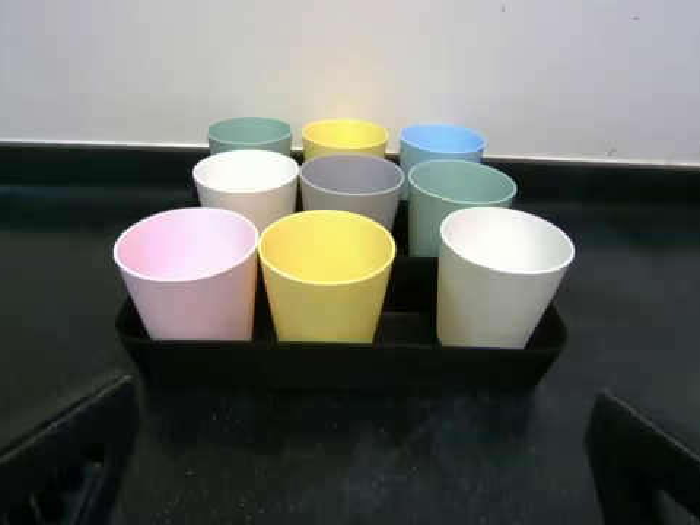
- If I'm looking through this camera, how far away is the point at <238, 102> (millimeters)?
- Approx. 451 millimetres
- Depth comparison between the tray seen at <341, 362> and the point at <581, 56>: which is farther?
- The point at <581, 56>
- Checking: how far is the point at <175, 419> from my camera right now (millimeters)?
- Approx. 256 millimetres
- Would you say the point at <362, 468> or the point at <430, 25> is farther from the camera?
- The point at <430, 25>
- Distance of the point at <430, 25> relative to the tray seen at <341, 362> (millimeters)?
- Approx. 319 millimetres
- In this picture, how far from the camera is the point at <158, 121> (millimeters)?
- Approx. 462 millimetres
